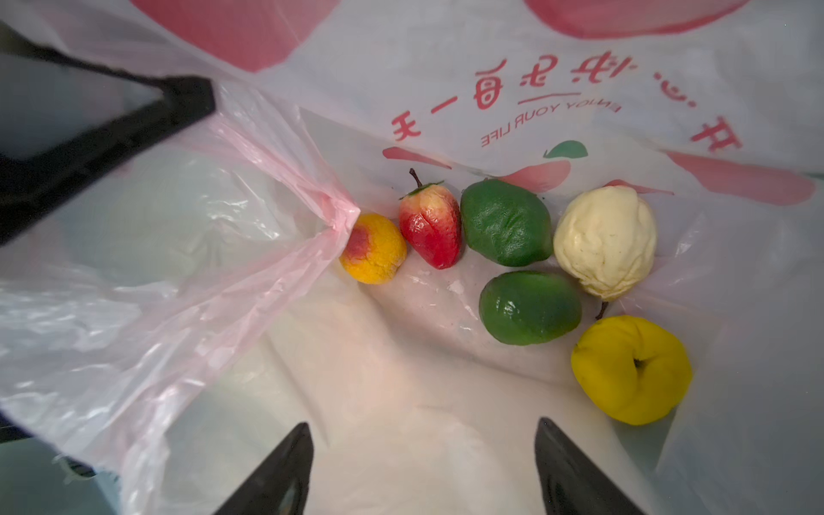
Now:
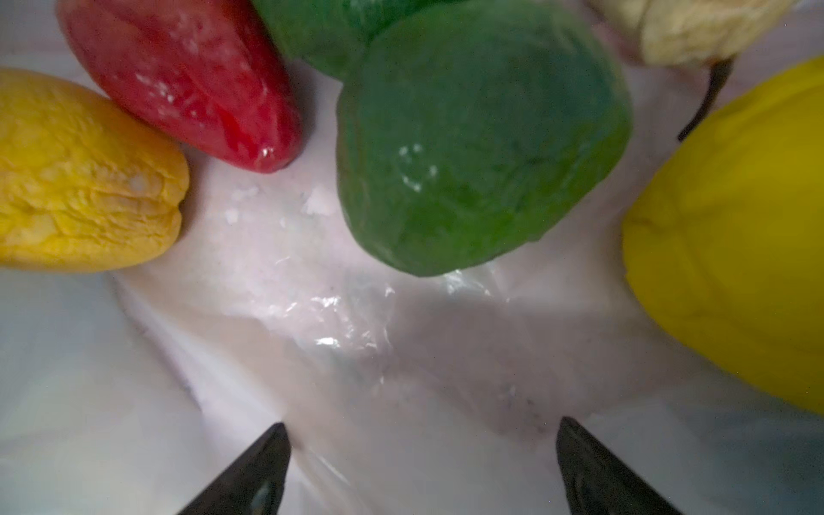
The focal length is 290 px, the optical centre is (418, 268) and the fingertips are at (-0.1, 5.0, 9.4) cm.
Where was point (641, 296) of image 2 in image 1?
[573, 363]
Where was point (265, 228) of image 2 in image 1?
[428, 289]
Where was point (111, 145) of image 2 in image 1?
[398, 247]
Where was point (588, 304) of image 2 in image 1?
[555, 362]
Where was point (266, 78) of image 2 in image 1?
[456, 244]
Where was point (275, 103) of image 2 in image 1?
[455, 252]
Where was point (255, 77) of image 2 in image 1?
[454, 243]
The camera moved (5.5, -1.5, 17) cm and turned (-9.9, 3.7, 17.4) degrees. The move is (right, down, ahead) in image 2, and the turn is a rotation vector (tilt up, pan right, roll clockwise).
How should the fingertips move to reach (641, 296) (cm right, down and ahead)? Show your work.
In image 1: (573, 363)
Lens distortion: small
Corrected for the turn = (573, 363) rotated by (9.9, -3.7, -17.4) degrees = (559, 264)
Parallax in x = 559 - 641 = -82 px
Pixels from centre = 559 - 418 = 141 px
Depth = (focal length * move right - pixels from centre * move ahead) / parallax = (290 * 5.5 - 141 * 17) / (-82) = (1595 - 2397) / (-82) = -802 / (-82) = 9.8 cm
Right of the camera = (x - centre x) * depth / focal length = (641 - 418) * 9.8 / 290 = 7.5 cm
Down from the camera = (y - centre y) * depth / focal length = (296 - 268) * 9.8 / 290 = 0.9 cm
Offset = (right, down, depth) - fingertips = (7.5, 0.9, 9.8) - (-0.1, 5.0, 9.4) = (7.6, -4.1, 0.4) cm
Between the fingers? no
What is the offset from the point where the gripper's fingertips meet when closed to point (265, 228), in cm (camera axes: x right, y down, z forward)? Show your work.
In image 1: (428, 289)
Lens distortion: small
Corrected for the turn = (428, 289) rotated by (9.9, -3.7, -17.4) degrees = (408, 238)
Parallax in x = 408 - 265 = 143 px
Pixels from centre = 408 - 418 = -10 px
Depth = (focal length * move right - pixels from centre * move ahead) / parallax = (290 * 5.5 - (-10) * 17) / 143 = (1595 - (-170)) / 143 = 1765 / 143 = 12.3 cm
Right of the camera = (x - centre x) * depth / focal length = (265 - 418) * 12.3 / 290 = -6.5 cm
Down from the camera = (y - centre y) * depth / focal length = (228 - 268) * 12.3 / 290 = -1.7 cm
Offset = (right, down, depth) - fingertips = (-6.5, -1.7, 12.3) - (-0.1, 5.0, 9.4) = (-6.4, -6.7, 2.9) cm
Between the fingers? no
